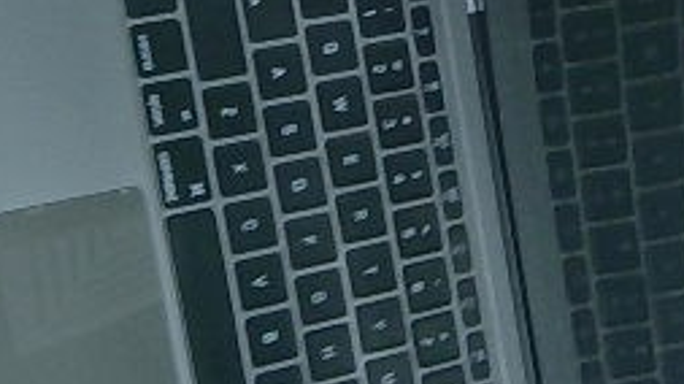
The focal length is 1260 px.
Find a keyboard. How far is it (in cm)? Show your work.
Location: (296, 101)
Edges: (190, 352), (476, 304)
Apparent size = √((476 − 190)² + (352 − 304)²) = 290 px
Physical size ≈ 9.9 cm
Distance = focal length × physical size ÷ apparent size = 1260 × 9.9 ÷ 290 = 43.0 cm
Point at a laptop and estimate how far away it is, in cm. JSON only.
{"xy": [331, 250], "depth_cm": 42.2}
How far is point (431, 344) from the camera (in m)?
0.433
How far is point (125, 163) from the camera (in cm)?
40.3
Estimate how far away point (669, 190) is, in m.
0.303
